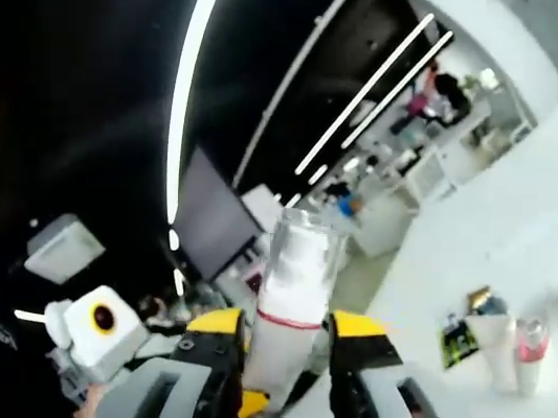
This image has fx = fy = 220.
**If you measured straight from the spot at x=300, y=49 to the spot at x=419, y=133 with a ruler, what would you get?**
They're about 3.17 metres apart.

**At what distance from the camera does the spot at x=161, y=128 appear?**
Looks like 2.06 metres.

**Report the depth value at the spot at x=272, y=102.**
Around 2.94 metres.

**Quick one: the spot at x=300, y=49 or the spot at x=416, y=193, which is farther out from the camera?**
The spot at x=300, y=49 is deeper.

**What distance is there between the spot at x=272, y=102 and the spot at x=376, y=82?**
Estimated: 2.80 metres.

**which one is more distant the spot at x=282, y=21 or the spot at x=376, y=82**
That's the spot at x=376, y=82.

